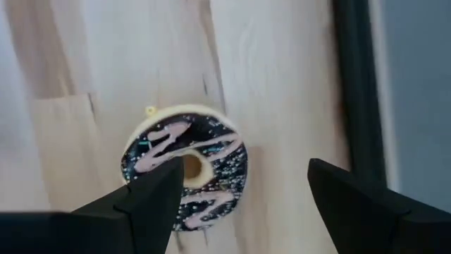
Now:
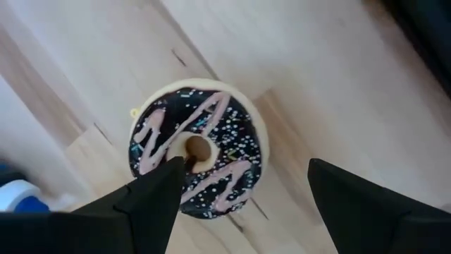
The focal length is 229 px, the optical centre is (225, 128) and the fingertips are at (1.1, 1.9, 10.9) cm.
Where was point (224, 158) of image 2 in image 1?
[216, 185]
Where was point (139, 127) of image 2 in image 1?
[159, 128]
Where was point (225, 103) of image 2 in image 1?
[237, 144]
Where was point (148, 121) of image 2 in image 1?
[170, 127]
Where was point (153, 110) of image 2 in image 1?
[179, 120]
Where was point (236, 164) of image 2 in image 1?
[223, 193]
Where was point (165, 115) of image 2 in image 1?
[187, 130]
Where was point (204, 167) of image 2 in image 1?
[191, 184]
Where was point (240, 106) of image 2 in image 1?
[245, 151]
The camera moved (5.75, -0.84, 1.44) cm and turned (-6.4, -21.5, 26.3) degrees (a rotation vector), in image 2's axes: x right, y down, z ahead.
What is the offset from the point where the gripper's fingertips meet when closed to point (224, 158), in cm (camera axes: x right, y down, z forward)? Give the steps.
Match in image 1: (216, 185)
Lens distortion: small
Corrected for the turn = (216, 185) rotated by (6.4, 21.5, -26.3) degrees = (324, 140)
Disparity in x = 324 - 224 = 100 px
Pixels from centre = 324 - 225 = 99 px
Depth = (focal length * move right - pixels from centre * move ahead) / disparity = (229 * 5.75 - 99 * 1.44) / 100 = (1316.75 - 142.56) / 100 = 1174.19 / 100 = 11.7 cm
Right of the camera = (x - centre x) * depth / focal length = (224 - 225) * 11.7 / 229 = -0.1 cm
Down from the camera = (y - centre y) * depth / focal length = (158 - 128) * 11.7 / 229 = 1.5 cm
Offset = (right, down, depth) - fingertips = (-0.1, 1.5, 11.7) - (1.1, 1.9, 10.9) = (-1.2, -0.4, 0.8) cm
If I closed now, would that point be between the fingertips? maybe
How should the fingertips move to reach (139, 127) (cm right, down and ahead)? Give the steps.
Match in image 1: (159, 128)
Lens distortion: small
Corrected for the turn = (159, 128) rotated by (6.4, 21.5, -26.3) degrees = (245, 112)
Disparity in x = 245 - 139 = 106 px
Pixels from centre = 245 - 225 = 20 px
Depth = (focal length * move right - pixels from centre * move ahead) / disparity = (229 * 5.75 - 20 * 1.44) / 106 = (1316.75 - 28.8) / 106 = 1287.95 / 106 = 12.2 cm
Right of the camera = (x - centre x) * depth / focal length = (139 - 225) * 12.2 / 229 = -4.6 cm
Down from the camera = (y - centre y) * depth / focal length = (127 - 128) * 12.2 / 229 = -0.1 cm
Offset = (right, down, depth) - fingertips = (-4.6, -0.1, 12.2) - (1.1, 1.9, 10.9) = (-5.7, -2.0, 1.3) cm
If I closed now, would that point be between the fingertips? no
